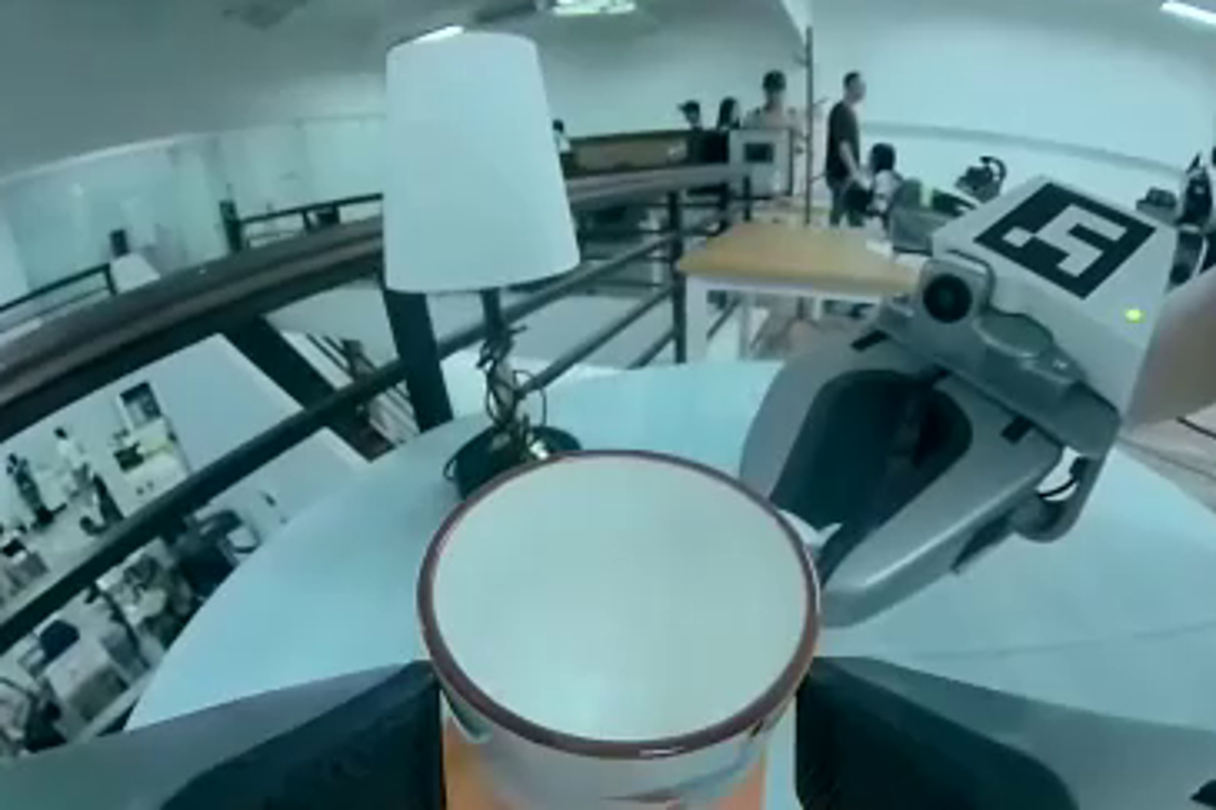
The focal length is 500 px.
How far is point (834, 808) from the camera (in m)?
0.069
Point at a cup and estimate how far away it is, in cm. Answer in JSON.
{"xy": [617, 611], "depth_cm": 8.6}
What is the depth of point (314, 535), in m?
0.424
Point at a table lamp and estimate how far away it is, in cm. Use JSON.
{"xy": [478, 208], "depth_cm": 32.5}
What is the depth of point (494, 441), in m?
0.451
